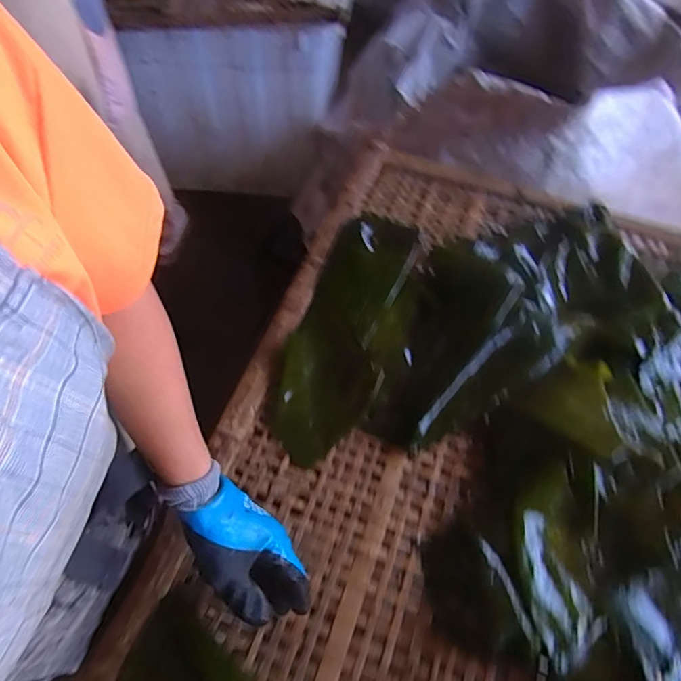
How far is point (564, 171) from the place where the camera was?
2.950 feet

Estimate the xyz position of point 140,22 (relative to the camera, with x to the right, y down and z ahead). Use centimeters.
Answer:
(-44.6, -71.1, 109.0)

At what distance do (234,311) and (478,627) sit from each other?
1.21 metres

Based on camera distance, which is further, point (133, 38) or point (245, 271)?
point (245, 271)

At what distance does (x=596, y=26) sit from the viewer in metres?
1.42

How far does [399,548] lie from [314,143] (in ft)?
3.77

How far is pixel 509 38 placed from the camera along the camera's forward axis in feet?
5.04

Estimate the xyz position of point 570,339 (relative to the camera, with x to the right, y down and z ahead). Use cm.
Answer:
(28.6, -0.1, 60.8)

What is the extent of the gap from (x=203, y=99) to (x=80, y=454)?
1323mm

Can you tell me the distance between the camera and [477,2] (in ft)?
4.74

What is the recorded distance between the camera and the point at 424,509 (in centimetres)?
57.4

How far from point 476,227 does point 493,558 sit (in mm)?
502

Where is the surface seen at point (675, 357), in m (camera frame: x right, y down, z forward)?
(0.442, 0.022, 0.644)

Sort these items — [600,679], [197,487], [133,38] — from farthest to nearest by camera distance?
1. [133,38]
2. [600,679]
3. [197,487]

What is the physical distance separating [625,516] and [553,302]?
0.975ft

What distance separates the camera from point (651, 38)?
1.39 metres

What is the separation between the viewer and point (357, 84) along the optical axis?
4.894 ft

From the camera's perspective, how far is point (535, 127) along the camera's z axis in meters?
0.85

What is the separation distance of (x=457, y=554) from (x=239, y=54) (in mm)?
1229

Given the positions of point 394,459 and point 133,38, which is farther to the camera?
point 133,38

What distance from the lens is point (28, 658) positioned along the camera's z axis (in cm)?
38.2

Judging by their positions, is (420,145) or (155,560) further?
(420,145)

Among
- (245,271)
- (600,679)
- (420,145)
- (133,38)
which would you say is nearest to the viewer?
(600,679)
